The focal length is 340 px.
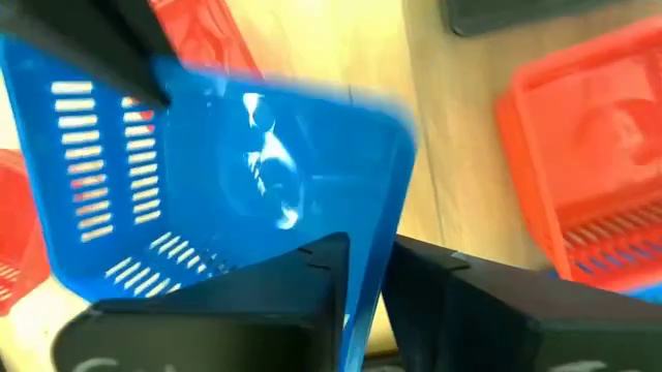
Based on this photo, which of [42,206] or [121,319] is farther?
[42,206]

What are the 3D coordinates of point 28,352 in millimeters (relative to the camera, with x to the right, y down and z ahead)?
(-370, 199, 403)

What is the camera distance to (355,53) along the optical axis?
0.334 meters

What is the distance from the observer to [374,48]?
332 mm

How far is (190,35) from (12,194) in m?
0.269

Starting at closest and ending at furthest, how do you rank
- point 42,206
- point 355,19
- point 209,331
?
point 209,331 < point 42,206 < point 355,19

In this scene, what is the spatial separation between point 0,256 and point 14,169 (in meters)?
0.099

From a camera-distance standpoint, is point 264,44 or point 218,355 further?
point 264,44

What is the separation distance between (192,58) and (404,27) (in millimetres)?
216

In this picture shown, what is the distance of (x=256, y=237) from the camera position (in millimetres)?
170

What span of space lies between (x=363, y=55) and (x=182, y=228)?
0.805ft

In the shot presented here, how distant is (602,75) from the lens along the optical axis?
0.228 meters

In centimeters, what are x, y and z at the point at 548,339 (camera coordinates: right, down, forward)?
(2.5, 1.7, 3.8)

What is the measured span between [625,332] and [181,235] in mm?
184

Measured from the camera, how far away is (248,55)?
13.31 inches

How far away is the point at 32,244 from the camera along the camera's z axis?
0.373 m

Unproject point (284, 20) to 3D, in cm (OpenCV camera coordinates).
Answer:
(-4.9, -16.8, 33.2)

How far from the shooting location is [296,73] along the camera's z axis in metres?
0.340

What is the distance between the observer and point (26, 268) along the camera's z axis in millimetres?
371

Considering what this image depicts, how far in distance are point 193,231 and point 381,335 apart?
277 mm

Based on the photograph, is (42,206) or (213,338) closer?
(213,338)

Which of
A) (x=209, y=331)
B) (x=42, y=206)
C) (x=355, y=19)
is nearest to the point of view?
(x=209, y=331)

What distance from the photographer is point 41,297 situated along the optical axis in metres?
0.391
